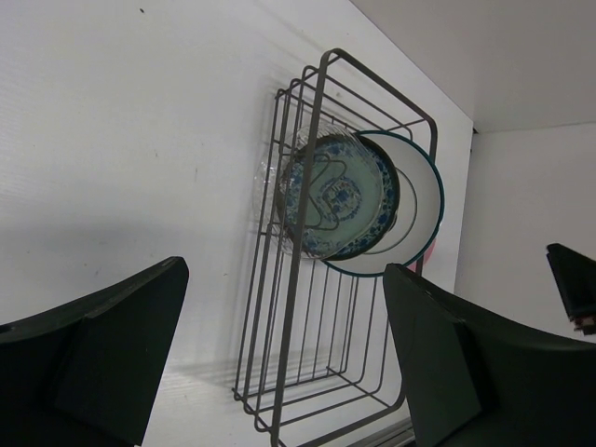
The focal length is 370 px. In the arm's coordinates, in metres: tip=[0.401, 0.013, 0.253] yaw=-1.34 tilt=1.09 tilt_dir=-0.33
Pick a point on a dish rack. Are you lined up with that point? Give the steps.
Dish rack: pixel (318, 372)
Where the gripper would land if it went straight down: (96, 239)
Error right in the picture ≈ 0.299 m
Error up in the picture ≈ -0.211 m
Picture right, in the arm's axes = (cos(yaw), sin(yaw)) = (cos(-1.34), sin(-1.34)) = (0.229, -0.973)
Picture up, in the arm's axes = (-sin(yaw), cos(yaw)) = (0.973, 0.229)
Move = error right × picture right + error up × picture up = 0.299 × (0.229, -0.973) + (-0.211) × (0.973, 0.229) = (-0.137, -0.339) m
Goal = tip + move = (0.401, 0.013) + (-0.137, -0.339) = (0.264, -0.326) m
Length of the move = √((-0.137)² + (-0.339)²) = 0.366 m
Lined up (within 0.02 m)? 0.366 ≥ 0.02, so no
